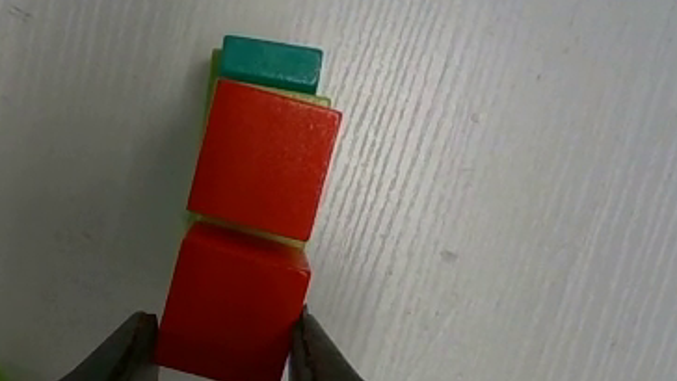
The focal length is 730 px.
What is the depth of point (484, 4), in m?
0.223
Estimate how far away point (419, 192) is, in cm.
23.1
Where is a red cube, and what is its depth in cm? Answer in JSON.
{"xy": [233, 305], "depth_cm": 13.5}
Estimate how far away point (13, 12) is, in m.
0.218
